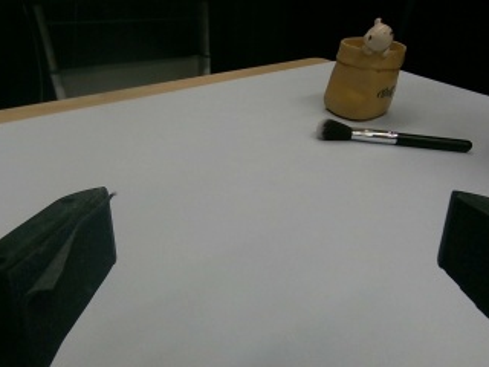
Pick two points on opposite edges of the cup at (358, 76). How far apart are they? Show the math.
Physical size ≈ 7.2 cm
Edge pixels: (333, 69), (395, 87)
Size in the image = √((395 - 333)² + (87 - 69)²) = 65 px
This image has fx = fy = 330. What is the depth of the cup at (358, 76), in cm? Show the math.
Depth = focal length · physical size / size in the image = 330 · 7.2 / 65 = 36.6 cm
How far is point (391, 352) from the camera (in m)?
0.158
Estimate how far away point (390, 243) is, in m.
0.219
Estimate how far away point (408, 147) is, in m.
0.333
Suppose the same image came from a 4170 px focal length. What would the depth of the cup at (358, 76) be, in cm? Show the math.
Depth = focal length · physical size / size in the image = 4170 · 7.2 / 65 = 461.9 cm
